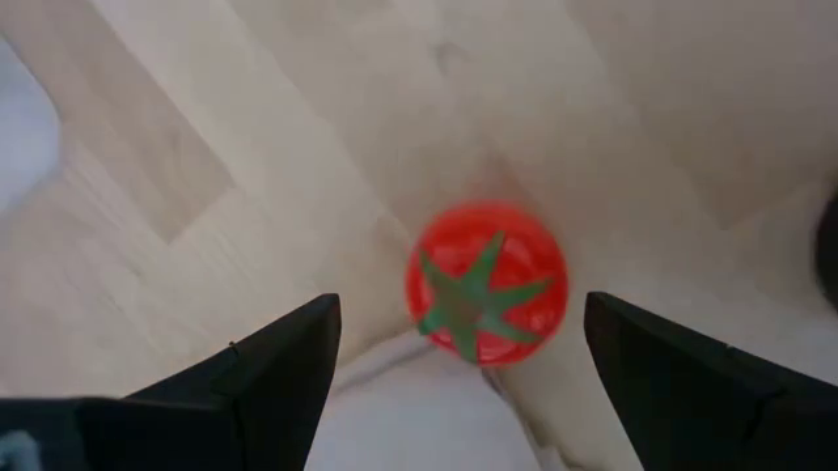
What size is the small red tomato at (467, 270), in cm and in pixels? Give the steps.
True size ≈ 5.0 cm
Edge pixels: (416, 244), (560, 319)
Apparent size = √((560 − 416)² + (319 − 244)²) = 162 px
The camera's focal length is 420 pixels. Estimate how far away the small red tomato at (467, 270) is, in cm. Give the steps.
Distance = focal length × true size ÷ apparent size = 420 × 5.0 ÷ 162 = 13.0 cm
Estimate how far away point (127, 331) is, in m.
0.20
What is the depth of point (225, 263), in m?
0.19
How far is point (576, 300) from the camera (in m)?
0.17
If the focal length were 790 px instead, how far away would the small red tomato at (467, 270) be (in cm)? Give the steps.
Distance = focal length × true size ÷ apparent size = 790 × 5.0 ÷ 162 = 24.4 cm
